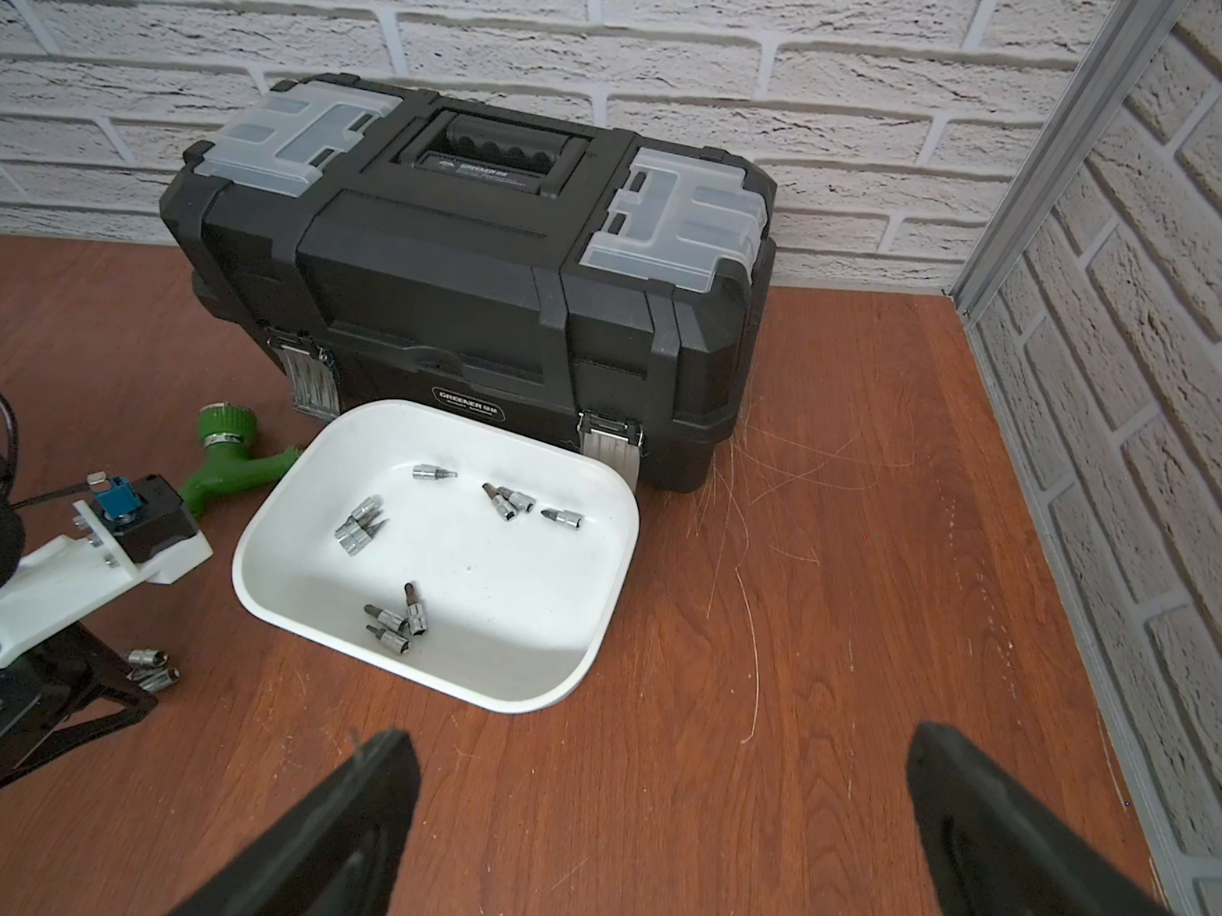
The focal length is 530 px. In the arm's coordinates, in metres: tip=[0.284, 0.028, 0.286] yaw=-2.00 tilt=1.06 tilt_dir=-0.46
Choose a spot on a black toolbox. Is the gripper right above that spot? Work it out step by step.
Black toolbox: at (512, 268)
Going straight down, the gripper lands at: (645, 817)
Error right in the picture ≈ -0.090 m
Error up in the picture ≈ 0.254 m
Picture right, in the arm's axes = (cos(yaw), sin(yaw)) = (cos(-2.00), sin(-2.00)) = (-0.416, -0.909)
Picture up, in the arm's axes = (-sin(yaw), cos(yaw)) = (0.909, -0.416)
Move = error right * picture right + error up * picture up = -0.090 * (-0.416, -0.909) + 0.254 * (0.909, -0.416) = (0.268, -0.024) m
Target = tip + move = (0.284, 0.028) + (0.268, -0.024) = (0.552, 0.004) m
Distance to move = sqrt(0.268^2 + (-0.024)^2) = 0.269 m
Lined up (within 0.02 m)? 0.269 >= 0.02, so no
